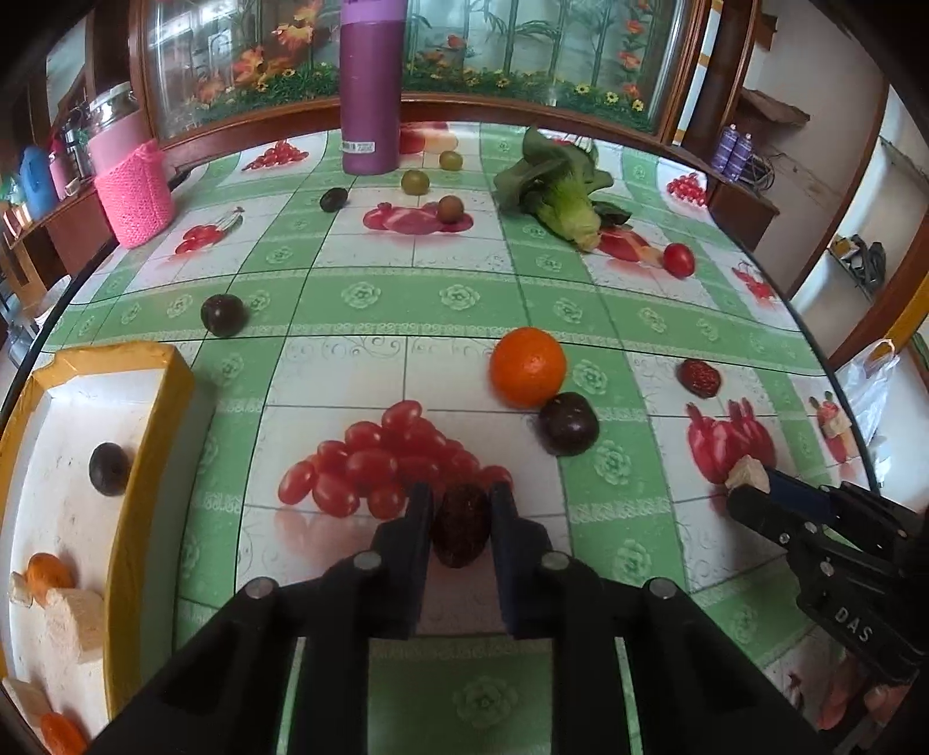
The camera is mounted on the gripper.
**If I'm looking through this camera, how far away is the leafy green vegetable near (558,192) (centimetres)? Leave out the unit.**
24.0

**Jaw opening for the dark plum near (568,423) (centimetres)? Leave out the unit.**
2.7

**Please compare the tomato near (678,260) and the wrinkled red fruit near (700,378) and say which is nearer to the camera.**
wrinkled red fruit

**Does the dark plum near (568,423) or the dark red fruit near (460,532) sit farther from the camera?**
dark plum

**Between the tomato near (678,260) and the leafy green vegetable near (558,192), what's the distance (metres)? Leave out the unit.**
0.118

